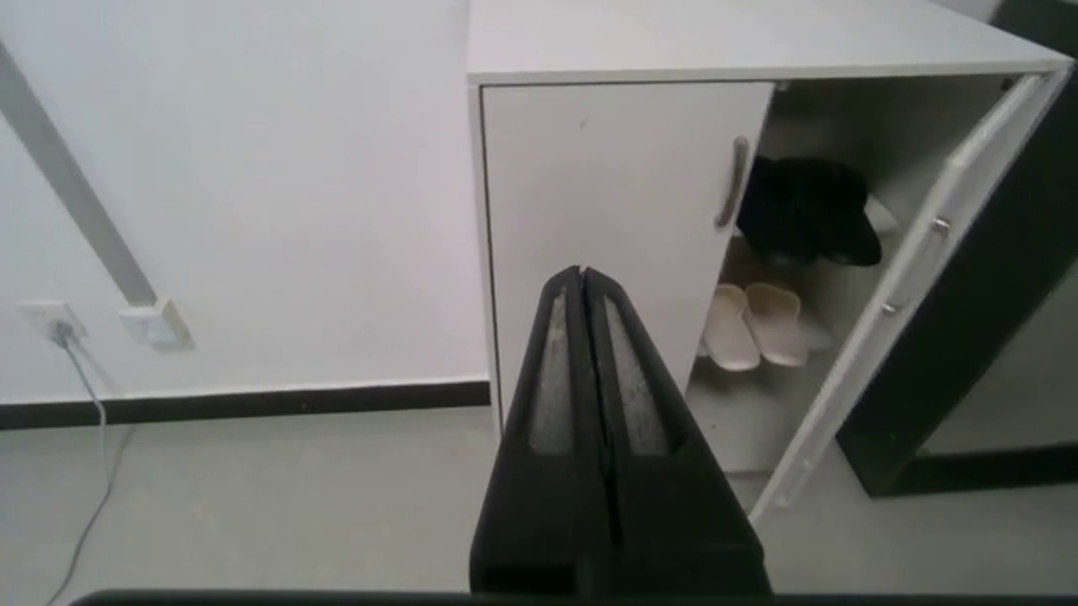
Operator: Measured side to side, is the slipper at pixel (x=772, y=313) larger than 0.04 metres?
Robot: Yes.
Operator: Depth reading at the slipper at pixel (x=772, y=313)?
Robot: Approximately 0.819 metres.
